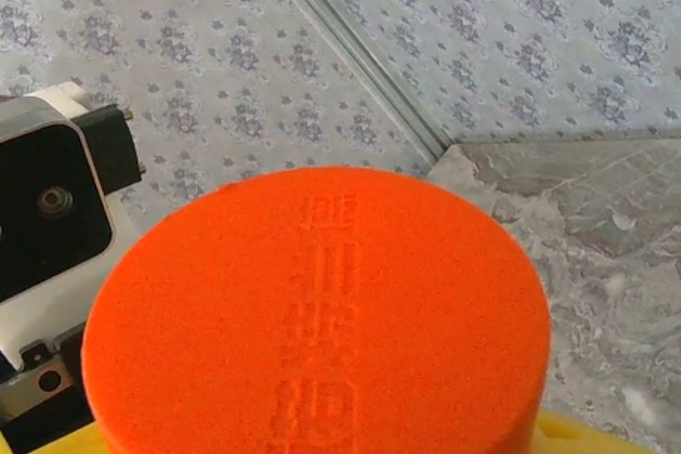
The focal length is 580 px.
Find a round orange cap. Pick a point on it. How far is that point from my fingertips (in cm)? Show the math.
Where the fingertips would meet: at (332, 441), depth ≈ 9.3 cm
Round orange cap: at (315, 353), depth ≈ 5.9 cm
Forward = object depth - fingertip depth = 5.9 - 9.3 = -3.4 cm
Right of the fingertips ≈ -0.2 cm
Down from the fingertips ≈ -2.2 cm
Distance = √(forward² + right² + down²) = √((-3.4)² + (-0.2)² + (-2.2)²) = 4.1 cm
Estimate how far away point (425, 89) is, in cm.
80.8
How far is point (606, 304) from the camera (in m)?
0.46
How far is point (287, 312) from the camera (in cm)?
6.3
